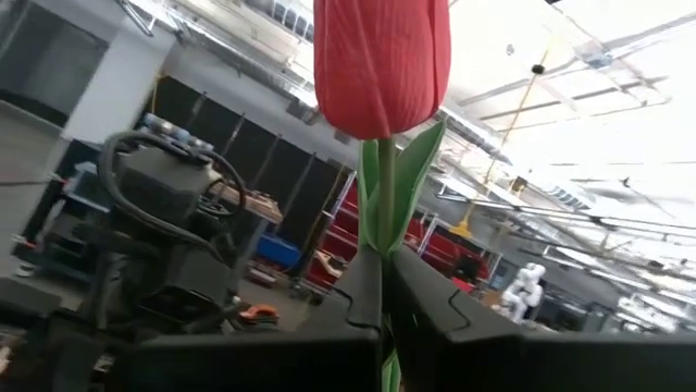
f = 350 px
Quick one: depth of the red tulip at (381, 60)? (Unit: metres) Leave out the unit.
0.08
Quick one: depth of the surface at (555, 289)? (Unit: metres) Leave out the unit.
4.69
Quick one: depth of the surface at (647, 271)? (Unit: metres) Leave out the unit.
4.51
Quick one: depth of the surface at (408, 293)? (Unit: metres) Leave out the unit.
0.08
Quick one: depth of the surface at (288, 270)? (Unit: metres) Leave out the unit.
4.08
Quick one: depth of the surface at (216, 25)? (Unit: metres) Leave out the unit.
4.30
What's the camera's distance to the surface at (124, 47)? (Unit: metres) Leave out the unit.
4.34
